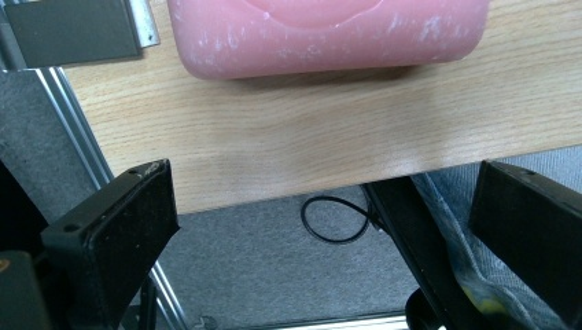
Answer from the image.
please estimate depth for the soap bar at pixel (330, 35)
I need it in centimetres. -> 6.9 cm.
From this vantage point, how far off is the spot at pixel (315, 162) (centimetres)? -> 11.2 cm.
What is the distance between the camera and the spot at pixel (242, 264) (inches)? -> 35.1 in.
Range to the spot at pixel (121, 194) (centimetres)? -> 6.8 cm.
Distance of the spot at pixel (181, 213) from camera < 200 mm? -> Yes.
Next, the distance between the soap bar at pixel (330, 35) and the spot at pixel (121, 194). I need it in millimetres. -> 60 mm.
